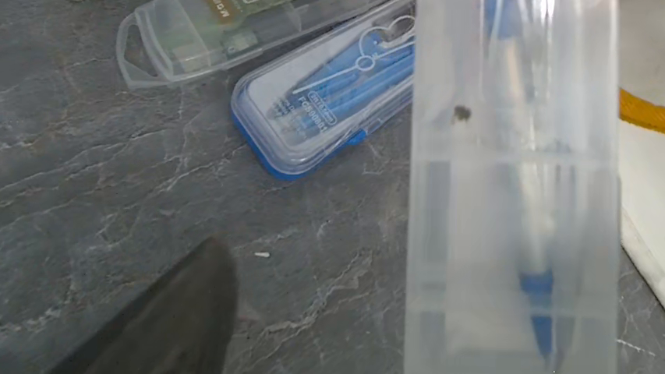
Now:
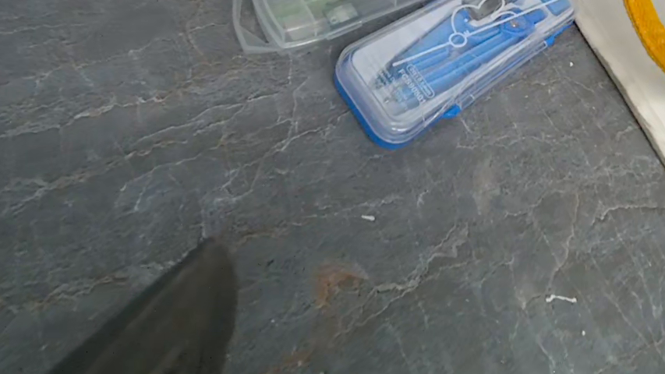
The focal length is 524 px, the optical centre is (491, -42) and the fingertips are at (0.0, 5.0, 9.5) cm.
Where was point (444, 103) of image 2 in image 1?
[348, 129]
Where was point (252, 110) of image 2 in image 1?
[136, 149]
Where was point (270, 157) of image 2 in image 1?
[153, 197]
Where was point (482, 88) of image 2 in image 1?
[391, 111]
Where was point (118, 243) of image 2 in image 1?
out of view
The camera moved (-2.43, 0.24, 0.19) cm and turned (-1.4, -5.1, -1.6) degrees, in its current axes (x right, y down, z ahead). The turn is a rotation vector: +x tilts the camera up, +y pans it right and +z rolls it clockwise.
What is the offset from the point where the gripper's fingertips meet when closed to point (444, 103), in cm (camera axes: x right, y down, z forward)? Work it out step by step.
Match in image 1: (348, 129)
Lens distortion: small
Corrected for the turn = (348, 129) rotated by (1.4, 5.1, 1.6) degrees = (394, 108)
Disparity in x = 394 - 444 = -50 px
Pixels from centre = 394 - 491 = -97 px
Depth = (focal length * move right - pixels from centre * move ahead) / disparity = (524 * (-2.43) - (-97) * 0.19) / (-50) = (-1273.32 - (-18.43)) / (-50) = -1254.89 / (-50) = 25.1 cm
Right of the camera ~ -2.2 cm
Down from the camera ~ 6.5 cm
Offset = (right, down, depth) - fingertips = (-2.2, 6.5, 25.1) - (0.0, 5.0, 9.5) = (-2.2, 1.5, 15.6) cm
Would closing now pinch that exact spot? no
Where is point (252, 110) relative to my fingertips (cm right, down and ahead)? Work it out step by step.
Match in image 1: (136, 149)
Lens distortion: small
Corrected for the turn = (136, 149) rotated by (1.4, 5.1, 1.6) degrees = (198, 116)
Disparity in x = 198 - 252 = -54 px
Pixels from centre = 198 - 491 = -293 px
Depth = (focal length * move right - pixels from centre * move ahead) / disparity = (524 * (-2.43) - (-293) * 0.19) / (-54) = (-1273.32 - (-55.67)) / (-54) = -1217.65 / (-54) = 22.5 cm
Right of the camera ~ -10.2 cm
Down from the camera ~ 6.1 cm
Offset = (right, down, depth) - fingertips = (-10.2, 6.1, 22.5) - (0.0, 5.0, 9.5) = (-10.2, 1.1, 13.0) cm
Would closing now pinch that exact spot? no
